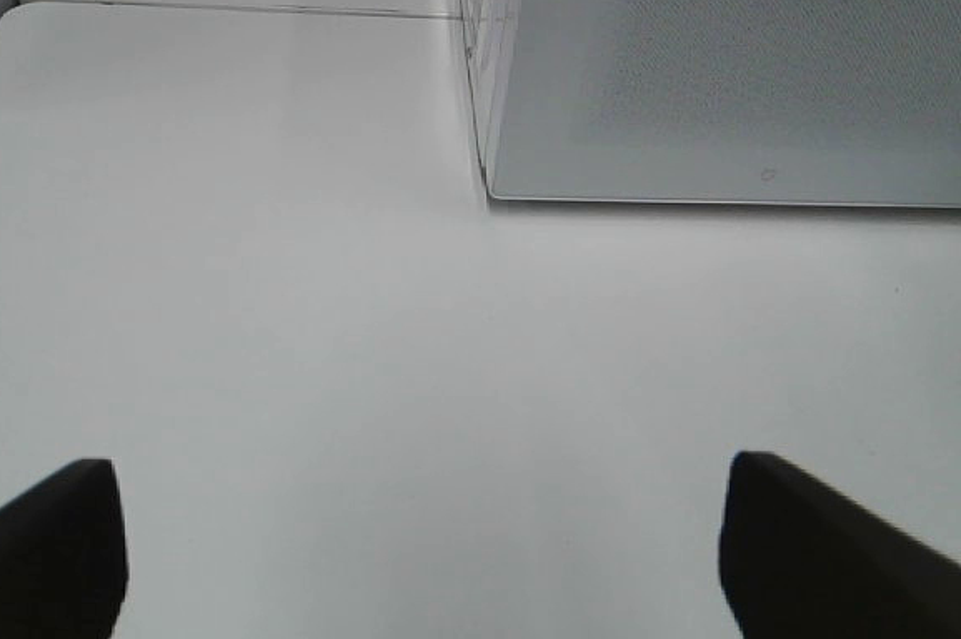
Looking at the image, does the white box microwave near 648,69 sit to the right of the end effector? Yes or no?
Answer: Yes.
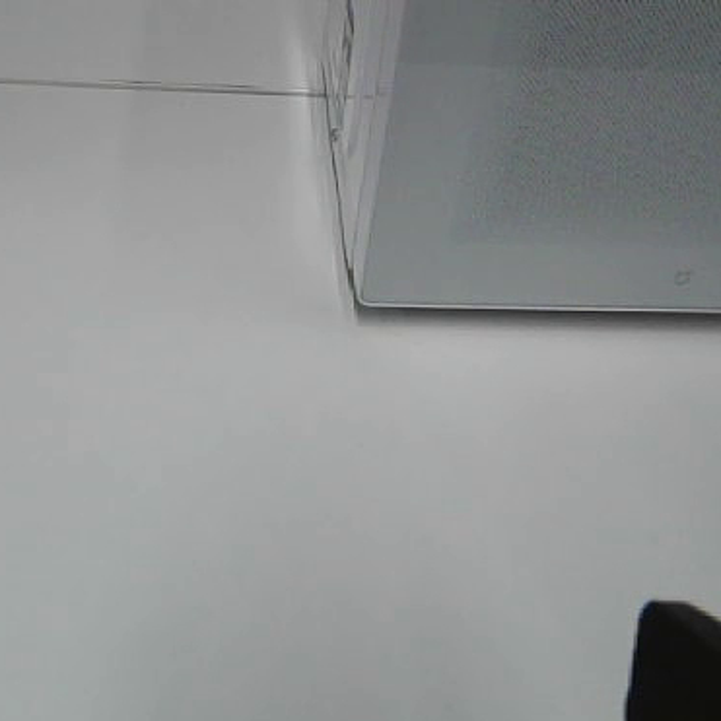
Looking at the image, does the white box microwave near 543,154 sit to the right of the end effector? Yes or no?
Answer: Yes.
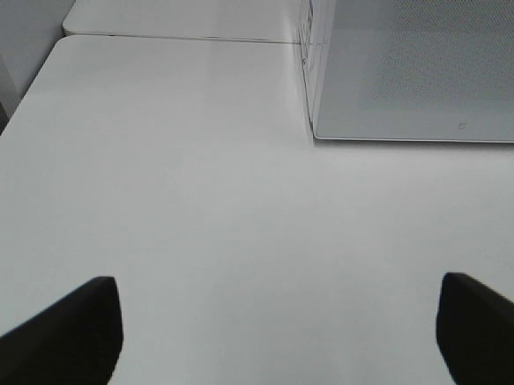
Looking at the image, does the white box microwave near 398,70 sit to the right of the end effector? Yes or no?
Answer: Yes.
